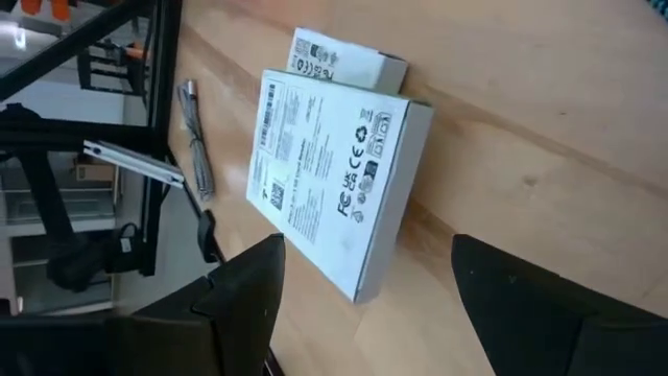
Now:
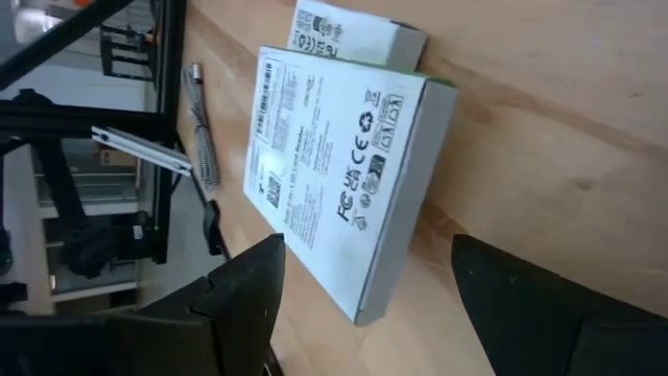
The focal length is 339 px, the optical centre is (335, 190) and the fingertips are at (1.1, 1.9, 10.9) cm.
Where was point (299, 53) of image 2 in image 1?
[301, 77]
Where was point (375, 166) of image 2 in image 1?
[369, 170]
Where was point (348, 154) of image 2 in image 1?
[346, 160]
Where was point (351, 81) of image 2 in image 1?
[347, 101]
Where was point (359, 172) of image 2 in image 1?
[356, 175]
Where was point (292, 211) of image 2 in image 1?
[295, 211]
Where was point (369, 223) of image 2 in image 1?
[365, 216]
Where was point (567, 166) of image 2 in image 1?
[518, 167]
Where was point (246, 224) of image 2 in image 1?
[244, 230]
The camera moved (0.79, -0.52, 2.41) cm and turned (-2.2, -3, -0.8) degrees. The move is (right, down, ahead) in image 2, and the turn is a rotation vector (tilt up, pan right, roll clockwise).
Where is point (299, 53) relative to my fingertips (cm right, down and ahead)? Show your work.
In image 1: (301, 77)
Lens distortion: small
With the camera's turn undone = (301, 77) rotated by (2.2, 3, 0.8) degrees = (320, 62)
Shift in x = 320 - 299 = 21 px
Pixels from centre = 320 - 335 = -15 px
Depth = (focal length * move right - pixels from centre * move ahead) / shift = (339 * 0.79 - (-15) * 2.41) / 21 = (267.81 - (-36.15)) / 21 = 303.96 / 21 = 14.5 cm
Right of the camera = (x - centre x) * depth / focal length = (299 - 335) * 14.5 / 339 = -1.5 cm
Down from the camera = (y - centre y) * depth / focal length = (53 - 190) * 14.5 / 339 = -5.9 cm
From the fingertips = (right, down, depth) - fingertips = (-1.5, -5.9, 14.5) - (1.1, 1.9, 10.9) = (-2.6, -7.8, 3.6) cm
If I closed now, would that point be between the fingertips? no
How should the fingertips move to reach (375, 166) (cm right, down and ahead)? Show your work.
In image 1: (369, 170)
Lens distortion: small
With the camera's turn undone = (369, 170) rotated by (2.2, 3, 0.8) degrees = (388, 157)
Shift in x = 388 - 375 = 13 px
Pixels from centre = 388 - 335 = 53 px
Depth = (focal length * move right - pixels from centre * move ahead) / shift = (339 * 0.79 - 53 * 2.41) / 13 = (267.81 - 127.73) / 13 = 140.08 / 13 = 10.8 cm
Right of the camera = (x - centre x) * depth / focal length = (375 - 335) * 10.8 / 339 = 1.3 cm
Down from the camera = (y - centre y) * depth / focal length = (166 - 190) * 10.8 / 339 = -0.8 cm
From the fingertips = (right, down, depth) - fingertips = (1.3, -0.8, 10.8) - (1.1, 1.9, 10.9) = (0.2, -2.7, -0.1) cm
If I closed now, would that point be between the fingertips? no
